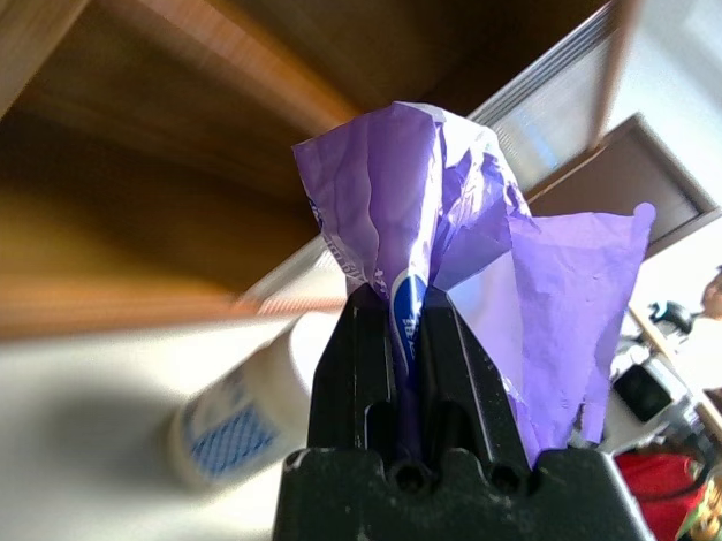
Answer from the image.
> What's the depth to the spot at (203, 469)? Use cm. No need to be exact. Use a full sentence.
Measured from the camera, the spot at (203, 469) is 23cm away.
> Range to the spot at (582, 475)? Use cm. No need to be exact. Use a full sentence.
The spot at (582, 475) is at a depth of 6cm.
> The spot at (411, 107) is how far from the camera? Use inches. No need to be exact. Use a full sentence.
From the viewpoint of this photo, the spot at (411, 107) is 4in away.
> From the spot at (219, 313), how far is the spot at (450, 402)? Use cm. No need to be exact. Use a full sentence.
Measured point to point, the spot at (219, 313) and the spot at (450, 402) are 30cm apart.
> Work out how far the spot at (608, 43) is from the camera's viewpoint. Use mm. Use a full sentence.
The camera is separated from the spot at (608, 43) by 267mm.
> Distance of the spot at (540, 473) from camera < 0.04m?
no
